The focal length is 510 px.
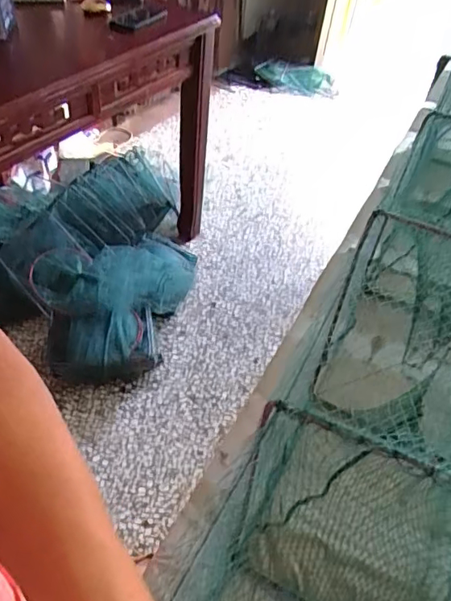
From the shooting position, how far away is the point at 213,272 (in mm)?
1783

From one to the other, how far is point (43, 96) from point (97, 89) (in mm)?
156

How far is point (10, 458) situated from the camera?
222mm

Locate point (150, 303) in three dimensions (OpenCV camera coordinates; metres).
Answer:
(-0.226, 0.010, 1.514)

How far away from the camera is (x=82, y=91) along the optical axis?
1149mm

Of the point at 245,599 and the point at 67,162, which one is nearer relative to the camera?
the point at 245,599

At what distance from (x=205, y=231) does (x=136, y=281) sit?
0.54 metres

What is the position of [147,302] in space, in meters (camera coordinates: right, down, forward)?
(-0.229, 0.008, 1.492)

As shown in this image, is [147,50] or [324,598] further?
[147,50]

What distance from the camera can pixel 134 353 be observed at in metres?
1.34

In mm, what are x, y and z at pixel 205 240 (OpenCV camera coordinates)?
(-75, -219, 1877)

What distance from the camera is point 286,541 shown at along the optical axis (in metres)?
0.51

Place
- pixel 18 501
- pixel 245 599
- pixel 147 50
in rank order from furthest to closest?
pixel 147 50 > pixel 245 599 > pixel 18 501

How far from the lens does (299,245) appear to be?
1.89 m

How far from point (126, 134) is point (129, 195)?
719mm

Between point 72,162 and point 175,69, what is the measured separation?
73.1 cm

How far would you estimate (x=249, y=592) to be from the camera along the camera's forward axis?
0.47m

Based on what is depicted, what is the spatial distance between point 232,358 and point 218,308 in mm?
209

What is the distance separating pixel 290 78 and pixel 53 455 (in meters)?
2.66

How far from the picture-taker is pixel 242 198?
205.3cm

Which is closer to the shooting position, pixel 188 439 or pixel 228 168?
pixel 188 439

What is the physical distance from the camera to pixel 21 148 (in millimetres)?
1081

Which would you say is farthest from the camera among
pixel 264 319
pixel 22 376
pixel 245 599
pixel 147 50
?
pixel 264 319
